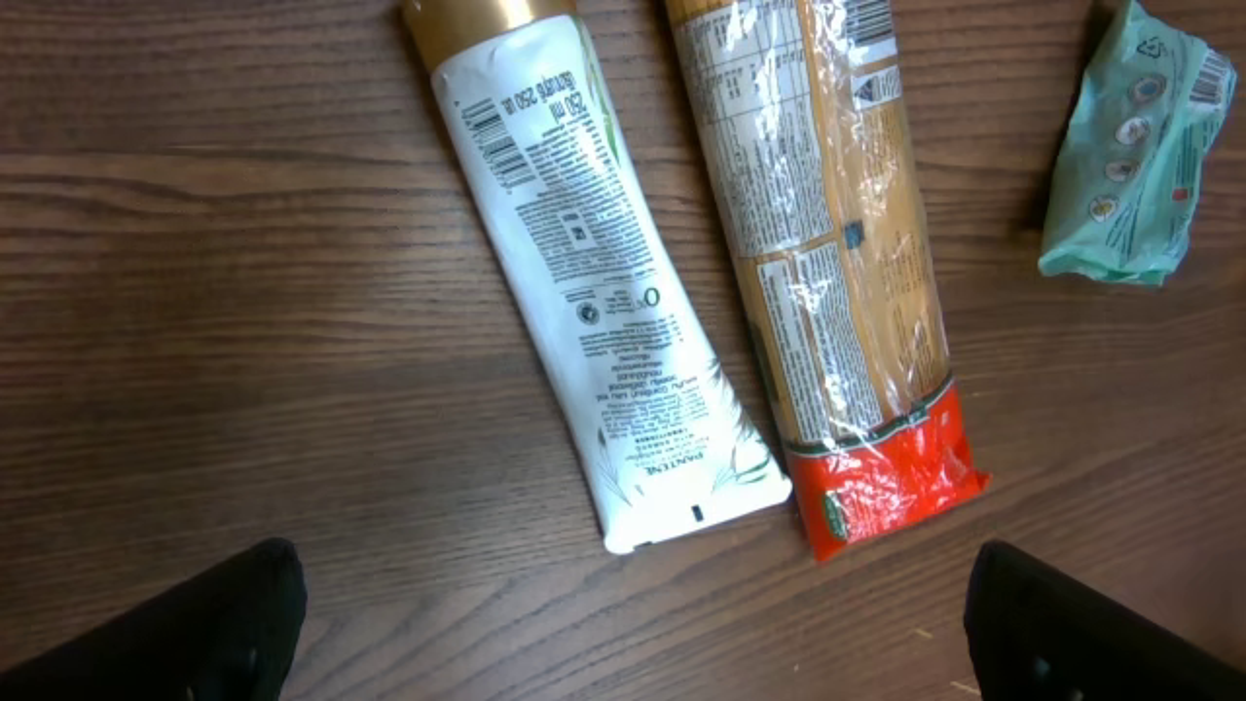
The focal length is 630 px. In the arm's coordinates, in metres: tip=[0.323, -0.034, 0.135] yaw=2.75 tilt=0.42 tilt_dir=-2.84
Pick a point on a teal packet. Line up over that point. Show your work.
Teal packet: pixel (1157, 84)
Going straight down, the gripper lands at: (493, 371)
Gap right in the picture ≈ 0.283 m
Gap up in the picture ≈ 0.116 m
Picture right, in the arm's axes = (cos(yaw), sin(yaw)) = (cos(2.75), sin(2.75)) = (-0.924, 0.382)
Picture up, in the arm's axes = (-sin(yaw), cos(yaw)) = (-0.382, -0.924)
Move = gap right * picture right + gap up * picture up = 0.283 * (-0.924, 0.382) + 0.116 * (-0.382, -0.924) = (-0.306, 0.001) m
Goal = tip + move = (0.323, -0.034) + (-0.306, 0.001) = (0.017, -0.033) m
Distance to move = sqrt((-0.306)^2 + 0.001^2) = 0.306 m
Lined up already (within 0.02 m)? 0.306 >= 0.02, so no
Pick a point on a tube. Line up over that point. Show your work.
Tube: pixel (676, 460)
Going straight down, the gripper lands at: (493, 371)
Gap right in the picture ≈ 0.058 m
Gap up in the picture ≈ -0.029 m
Picture right, in the arm's axes = (cos(yaw), sin(yaw)) = (cos(2.75), sin(2.75)) = (-0.924, 0.382)
Picture up, in the arm's axes = (-sin(yaw), cos(yaw)) = (-0.382, -0.924)
Move = gap right * picture right + gap up * picture up = 0.058 * (-0.924, 0.382) + (-0.029) * (-0.382, -0.924) = (-0.043, 0.049) m
Goal = tip + move = (0.323, -0.034) + (-0.043, 0.049) = (0.280, 0.015) m
Distance to move = sqrt((-0.043)^2 + 0.049^2) = 0.065 m
Lined up already (within 0.02 m)? 0.065 >= 0.02, so no
